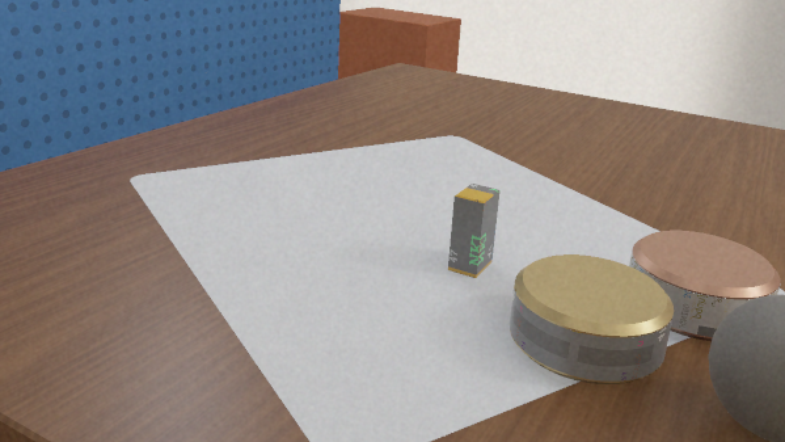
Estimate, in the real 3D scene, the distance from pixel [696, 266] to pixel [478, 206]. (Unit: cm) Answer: approximately 13 cm
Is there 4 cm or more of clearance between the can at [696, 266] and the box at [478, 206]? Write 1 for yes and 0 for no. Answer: 1
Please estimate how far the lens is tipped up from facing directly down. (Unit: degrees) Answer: approximately 66 deg
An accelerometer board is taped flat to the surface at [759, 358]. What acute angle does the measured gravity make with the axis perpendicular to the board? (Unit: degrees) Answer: approximately 63 deg
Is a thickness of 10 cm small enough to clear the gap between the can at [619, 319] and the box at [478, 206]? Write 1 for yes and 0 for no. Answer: 0
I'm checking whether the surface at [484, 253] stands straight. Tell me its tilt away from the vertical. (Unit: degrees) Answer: approximately 0 deg
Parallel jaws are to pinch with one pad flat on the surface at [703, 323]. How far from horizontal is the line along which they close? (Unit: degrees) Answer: approximately 0 deg
